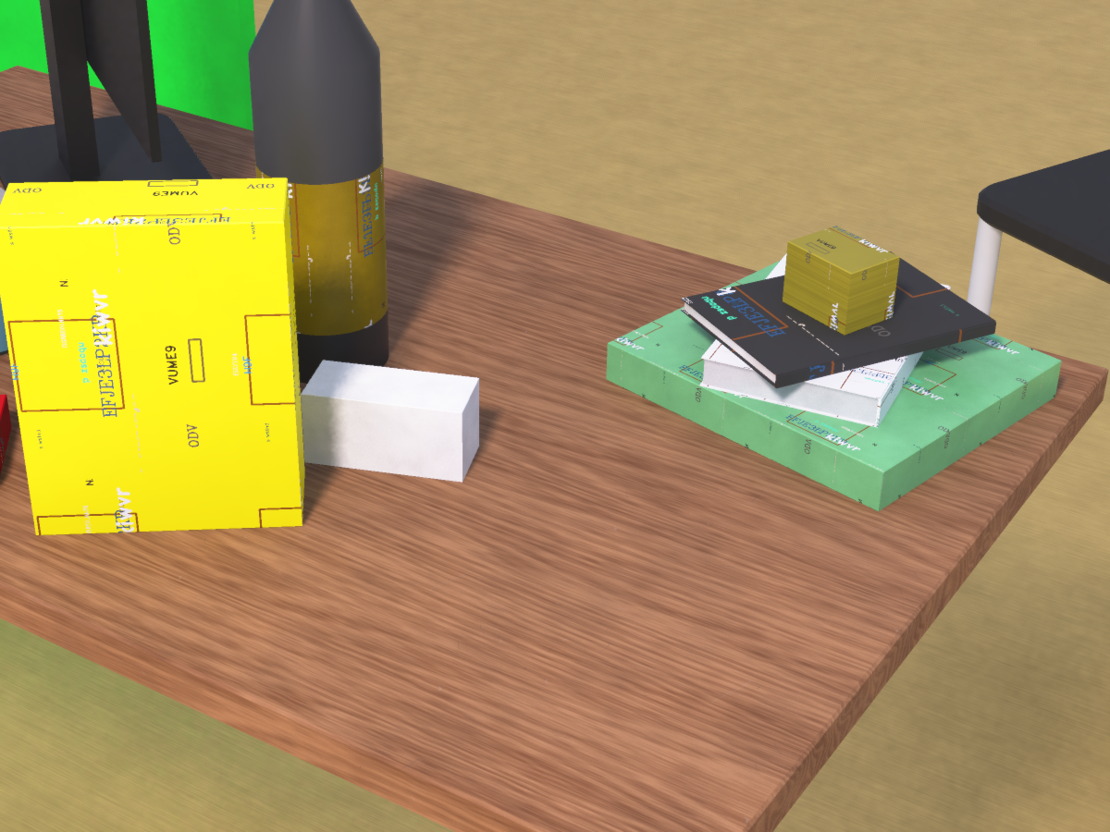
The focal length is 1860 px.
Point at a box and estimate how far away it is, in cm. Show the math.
Pixel: (840, 279)
Edges: (786, 253), (893, 306)
Apparent span = √((893 - 786)² + (306 - 253)²) = 119 px
Physical span ≈ 8.2 cm
Depth = focal length × physical span / apparent span = 1860 × 8.2 / 119 = 128.2 cm
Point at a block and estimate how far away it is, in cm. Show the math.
Pixel: (390, 421)
Edges: (383, 472), (395, 369)
Apparent span = √((395 - 383)² + (472 - 369)²) = 104 px
Physical span ≈ 6.9 cm
Depth = focal length × physical span / apparent span = 1860 × 6.9 / 104 = 123.4 cm
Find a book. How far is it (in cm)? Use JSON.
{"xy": [821, 348], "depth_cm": 125.9}
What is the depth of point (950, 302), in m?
1.322
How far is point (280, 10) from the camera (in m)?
1.219
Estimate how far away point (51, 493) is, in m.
1.147
